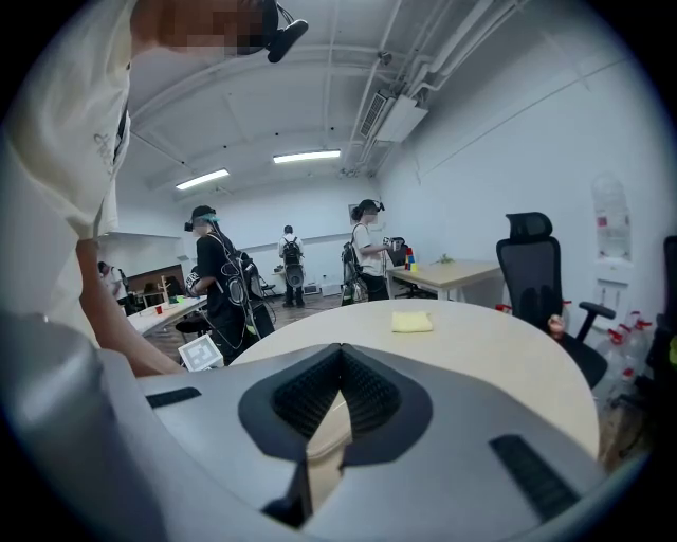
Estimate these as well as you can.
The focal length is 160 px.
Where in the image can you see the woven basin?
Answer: can't see any woven basin
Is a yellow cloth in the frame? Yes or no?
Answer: yes
